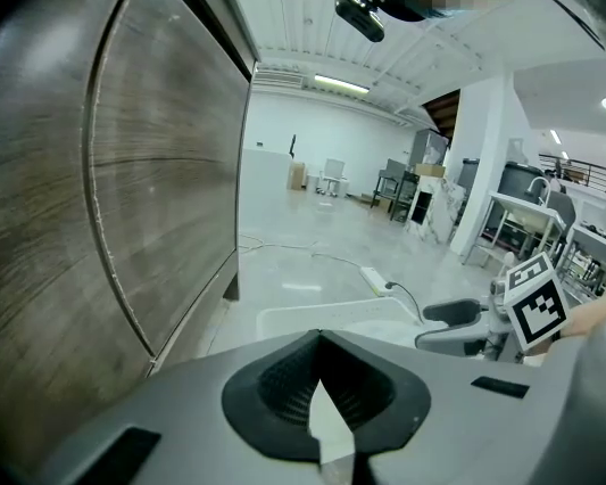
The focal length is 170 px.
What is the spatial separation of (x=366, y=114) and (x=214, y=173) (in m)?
5.39

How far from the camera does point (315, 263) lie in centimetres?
93.5

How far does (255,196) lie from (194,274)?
993 mm

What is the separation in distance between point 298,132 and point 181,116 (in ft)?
16.68

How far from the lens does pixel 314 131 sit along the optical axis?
14.163 feet

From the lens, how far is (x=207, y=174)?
292 mm

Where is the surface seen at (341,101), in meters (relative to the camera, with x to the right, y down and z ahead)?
(0.964, -3.765, 3.801)

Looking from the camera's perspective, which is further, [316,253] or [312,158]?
[312,158]

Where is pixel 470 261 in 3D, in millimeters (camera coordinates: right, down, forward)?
(2066, 223, 1583)

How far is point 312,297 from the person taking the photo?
677 mm

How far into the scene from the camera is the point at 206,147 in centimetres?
26.3

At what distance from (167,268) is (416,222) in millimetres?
2651

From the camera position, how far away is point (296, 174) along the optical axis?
4106 mm

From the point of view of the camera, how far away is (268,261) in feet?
2.85

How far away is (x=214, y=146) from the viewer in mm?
286

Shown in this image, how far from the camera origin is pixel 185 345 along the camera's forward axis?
0.26m

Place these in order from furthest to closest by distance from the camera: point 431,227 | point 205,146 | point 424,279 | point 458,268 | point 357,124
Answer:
1. point 357,124
2. point 431,227
3. point 458,268
4. point 424,279
5. point 205,146

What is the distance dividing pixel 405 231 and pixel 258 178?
2090 millimetres

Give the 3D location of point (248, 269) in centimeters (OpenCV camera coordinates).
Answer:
(-25.1, 12.2, 77.2)

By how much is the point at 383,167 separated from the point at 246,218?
4.77 meters

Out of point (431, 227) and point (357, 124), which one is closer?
point (431, 227)

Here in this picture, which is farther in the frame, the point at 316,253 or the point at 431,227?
the point at 431,227

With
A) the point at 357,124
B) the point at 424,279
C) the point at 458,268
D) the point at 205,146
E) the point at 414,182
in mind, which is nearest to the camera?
the point at 205,146
